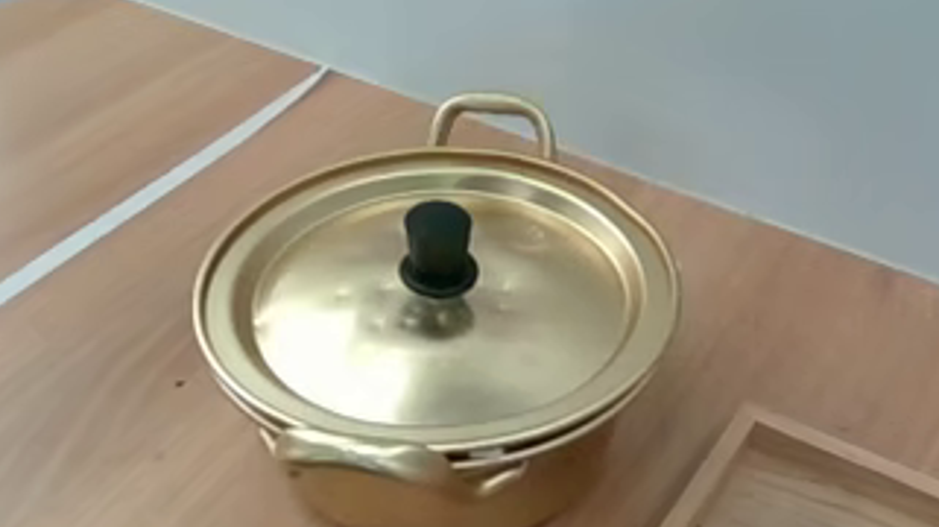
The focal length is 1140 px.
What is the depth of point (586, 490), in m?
0.437
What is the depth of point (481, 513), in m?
0.386
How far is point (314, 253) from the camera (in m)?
0.421
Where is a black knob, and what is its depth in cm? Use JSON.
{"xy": [443, 270], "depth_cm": 39.4}
